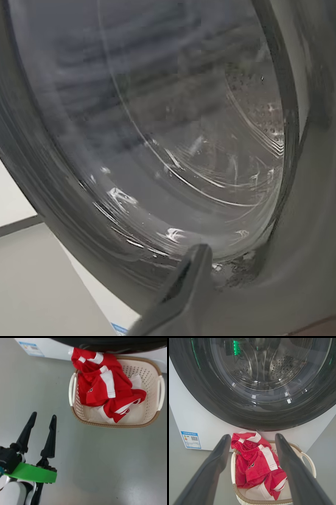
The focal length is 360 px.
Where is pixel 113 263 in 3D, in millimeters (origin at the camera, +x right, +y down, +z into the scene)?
(-55, 100, 404)

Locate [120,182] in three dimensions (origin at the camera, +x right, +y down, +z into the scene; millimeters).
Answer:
(-48, 16, 414)

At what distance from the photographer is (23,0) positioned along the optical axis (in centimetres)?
36.3

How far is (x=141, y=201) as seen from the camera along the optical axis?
0.40m

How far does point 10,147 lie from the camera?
434mm

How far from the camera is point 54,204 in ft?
1.42

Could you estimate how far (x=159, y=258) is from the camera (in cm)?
36.4

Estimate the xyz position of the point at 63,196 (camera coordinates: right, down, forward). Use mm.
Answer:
(-107, 32, 429)

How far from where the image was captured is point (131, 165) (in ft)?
1.35

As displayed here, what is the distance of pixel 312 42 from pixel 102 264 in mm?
325

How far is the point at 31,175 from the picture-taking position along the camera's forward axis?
1.439 ft

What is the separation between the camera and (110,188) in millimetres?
416

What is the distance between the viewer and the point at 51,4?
352mm

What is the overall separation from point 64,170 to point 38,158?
0.03 metres
